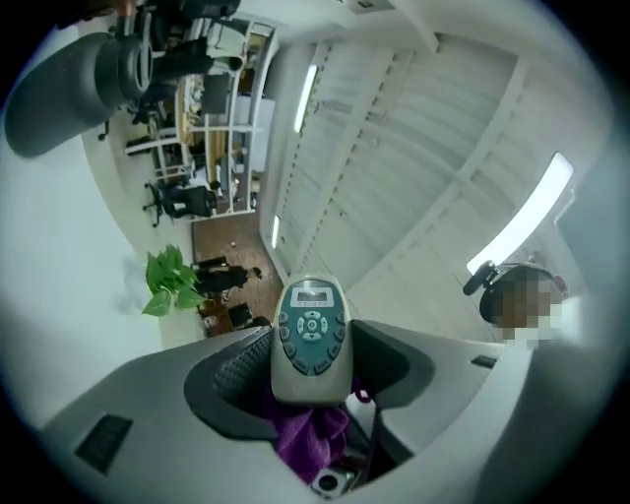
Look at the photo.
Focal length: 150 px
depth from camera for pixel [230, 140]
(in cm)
About 223.9cm
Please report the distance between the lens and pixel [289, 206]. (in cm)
About 408.1cm
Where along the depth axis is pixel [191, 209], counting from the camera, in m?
About 1.850m
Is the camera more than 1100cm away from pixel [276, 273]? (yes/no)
No
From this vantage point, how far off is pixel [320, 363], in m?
About 0.077m
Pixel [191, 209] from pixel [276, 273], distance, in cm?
About 327.3cm
